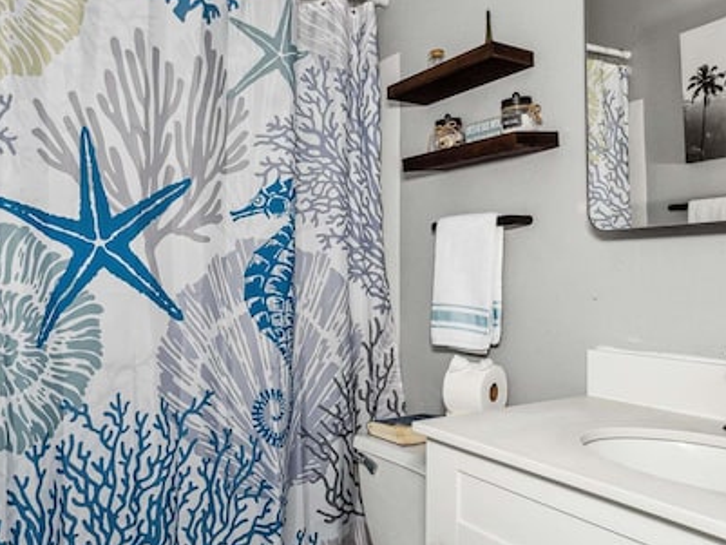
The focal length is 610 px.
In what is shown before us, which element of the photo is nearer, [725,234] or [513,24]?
[725,234]

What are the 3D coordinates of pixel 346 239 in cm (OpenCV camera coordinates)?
(-5, -11, 198)

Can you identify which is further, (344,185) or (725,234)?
(344,185)

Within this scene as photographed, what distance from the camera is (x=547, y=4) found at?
1.55 m

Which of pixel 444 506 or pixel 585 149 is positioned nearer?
pixel 444 506

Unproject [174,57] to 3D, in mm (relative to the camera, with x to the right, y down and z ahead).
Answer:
(-528, -604, 1716)

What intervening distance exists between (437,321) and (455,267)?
18 cm

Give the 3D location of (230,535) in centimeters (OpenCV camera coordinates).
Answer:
(-39, 77, 176)

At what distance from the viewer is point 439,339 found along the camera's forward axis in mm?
1776

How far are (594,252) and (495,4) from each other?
0.78 metres

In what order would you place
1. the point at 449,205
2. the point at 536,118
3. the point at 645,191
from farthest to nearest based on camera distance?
the point at 449,205 → the point at 536,118 → the point at 645,191

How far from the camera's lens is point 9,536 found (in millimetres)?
1498

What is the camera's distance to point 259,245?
182 centimetres

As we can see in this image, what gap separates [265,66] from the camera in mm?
1834

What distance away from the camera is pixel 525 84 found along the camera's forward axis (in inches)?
63.8

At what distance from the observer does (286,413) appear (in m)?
1.84

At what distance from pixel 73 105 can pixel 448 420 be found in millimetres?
1239

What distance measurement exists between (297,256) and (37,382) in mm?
797

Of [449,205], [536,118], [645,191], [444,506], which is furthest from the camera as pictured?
[449,205]

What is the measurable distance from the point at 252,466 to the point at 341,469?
318 millimetres

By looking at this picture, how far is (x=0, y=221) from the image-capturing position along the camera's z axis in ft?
4.95

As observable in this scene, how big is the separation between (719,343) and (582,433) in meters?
0.36

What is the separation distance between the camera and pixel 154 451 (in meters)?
1.65
